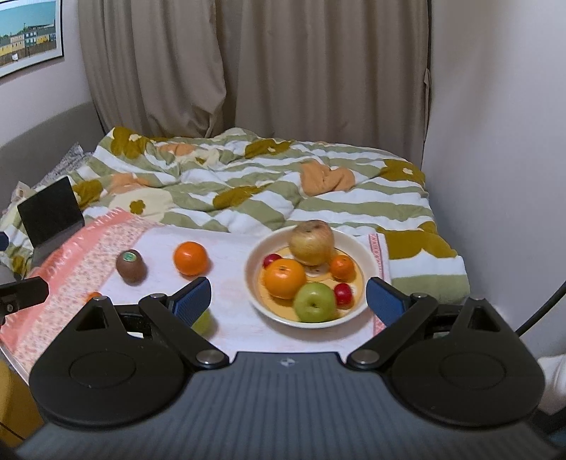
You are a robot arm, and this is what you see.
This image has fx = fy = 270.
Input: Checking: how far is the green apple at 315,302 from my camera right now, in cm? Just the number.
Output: 30.4
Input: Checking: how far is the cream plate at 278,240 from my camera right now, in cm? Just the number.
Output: 44.0
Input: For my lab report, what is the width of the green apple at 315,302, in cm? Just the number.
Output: 5.2
